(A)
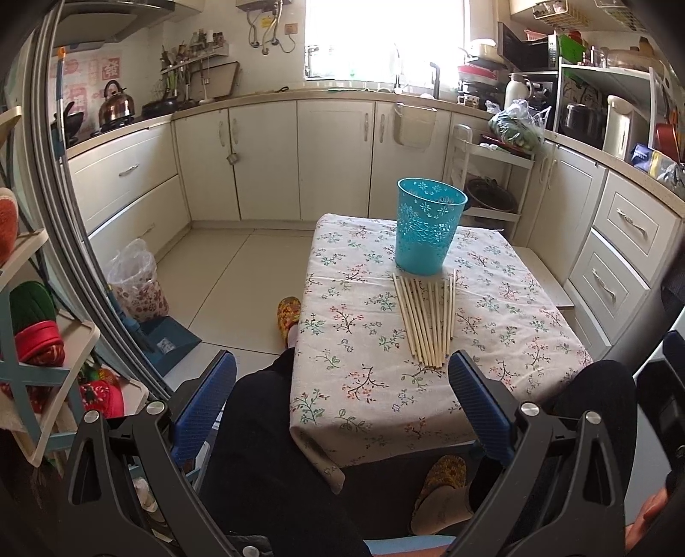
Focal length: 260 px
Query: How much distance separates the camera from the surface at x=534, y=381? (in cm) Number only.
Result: 28.6
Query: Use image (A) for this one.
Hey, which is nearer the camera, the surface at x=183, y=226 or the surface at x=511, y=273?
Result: surface at x=511, y=273
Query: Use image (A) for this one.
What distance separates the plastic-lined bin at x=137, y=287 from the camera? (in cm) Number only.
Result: 76.0
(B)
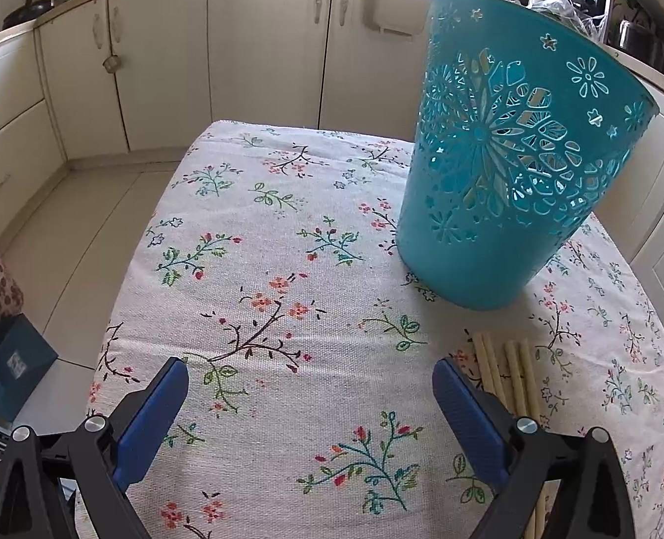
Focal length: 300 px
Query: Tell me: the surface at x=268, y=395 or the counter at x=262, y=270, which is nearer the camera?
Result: surface at x=268, y=395
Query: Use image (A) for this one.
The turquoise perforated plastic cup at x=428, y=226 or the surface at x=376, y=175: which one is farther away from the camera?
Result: surface at x=376, y=175
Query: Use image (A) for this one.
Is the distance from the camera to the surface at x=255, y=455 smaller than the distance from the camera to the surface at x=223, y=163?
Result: Yes.
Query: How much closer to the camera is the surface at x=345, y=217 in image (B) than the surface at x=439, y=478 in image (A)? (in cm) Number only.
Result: 23.4
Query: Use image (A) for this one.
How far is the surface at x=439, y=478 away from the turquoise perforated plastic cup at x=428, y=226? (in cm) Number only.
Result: 55.3
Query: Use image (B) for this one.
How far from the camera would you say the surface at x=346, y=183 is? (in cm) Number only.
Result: 24.0
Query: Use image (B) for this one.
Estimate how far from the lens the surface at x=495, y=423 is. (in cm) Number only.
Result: 6.9
